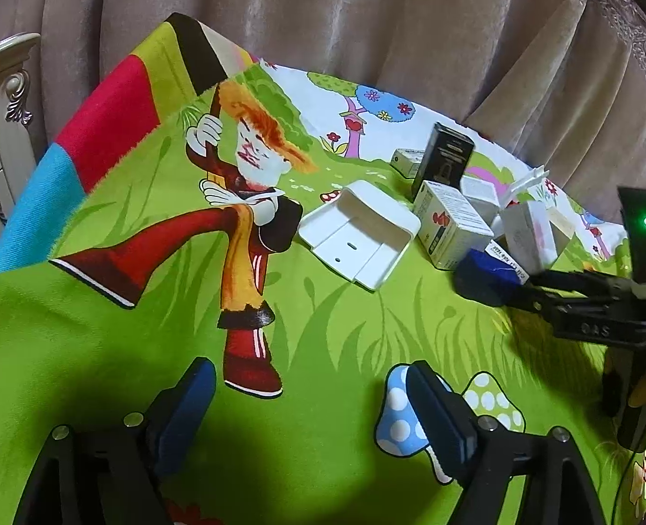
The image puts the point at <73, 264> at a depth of 68 millimetres.
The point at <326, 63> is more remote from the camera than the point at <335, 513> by 310 millimetres.
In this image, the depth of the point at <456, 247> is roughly 192 millimetres.
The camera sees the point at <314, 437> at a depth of 102 millimetres.
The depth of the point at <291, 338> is 136 millimetres.
